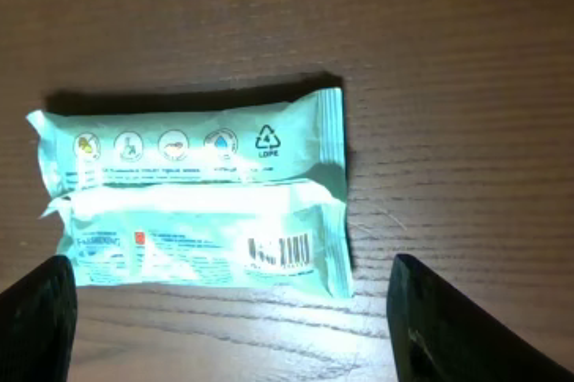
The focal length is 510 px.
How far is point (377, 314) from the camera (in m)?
0.217
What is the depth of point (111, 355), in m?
0.258
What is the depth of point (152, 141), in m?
0.201
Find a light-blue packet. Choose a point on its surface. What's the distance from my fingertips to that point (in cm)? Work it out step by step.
Where the fingertips would meet: at (224, 304), depth ~ 9.5 cm
Light-blue packet: at (201, 194), depth ~ 20.3 cm
Ahead = object depth - fingertip depth = 20.3 - 9.5 = 10.8 cm
Right of the fingertips ~ -0.9 cm
Down from the fingertips ~ -0.4 cm
Straight-line distance = sqrt(ahead**2 + right**2 + down**2) = sqrt(10.8**2 + (-0.9)**2 + (-0.4)**2) = 10.8 cm
